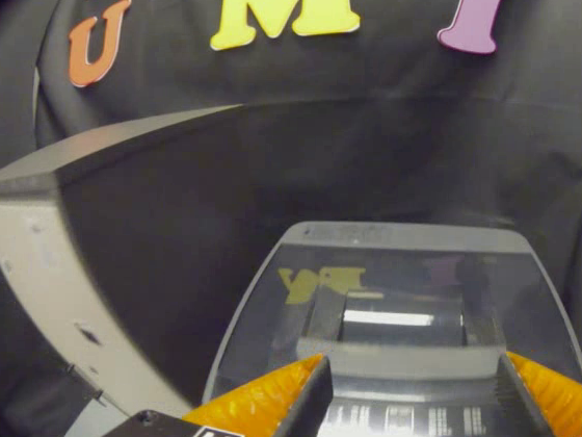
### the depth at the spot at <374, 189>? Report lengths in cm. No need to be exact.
Approx. 85 centimetres

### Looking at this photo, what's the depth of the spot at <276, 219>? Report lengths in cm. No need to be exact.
Approx. 97 centimetres

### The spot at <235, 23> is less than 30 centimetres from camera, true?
No

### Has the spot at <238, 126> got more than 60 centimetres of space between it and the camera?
Yes

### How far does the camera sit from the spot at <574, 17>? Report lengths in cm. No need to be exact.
Approx. 41 centimetres

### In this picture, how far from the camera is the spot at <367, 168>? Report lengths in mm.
Approx. 824 millimetres

